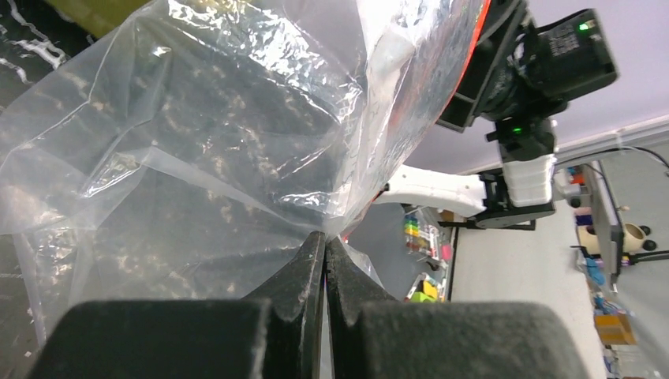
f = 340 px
The surface at (618, 32) lies at roughly 0.561 meters from the camera.
The camera sees the surface at (518, 184) at a depth of 0.486 meters.
The surface at (431, 272) lies at roughly 0.906 meters from the camera.
In camera coordinates, the surface at (577, 257) has a depth of 2.177 meters.
The estimated distance from the surface at (431, 272) to the surface at (438, 295) is 0.063 meters.
The Euclidean distance from the surface at (548, 290) to the surface at (618, 32) measures 2.005 meters.
Along the camera's viewing axis, the surface at (548, 290) is 2.122 meters out.
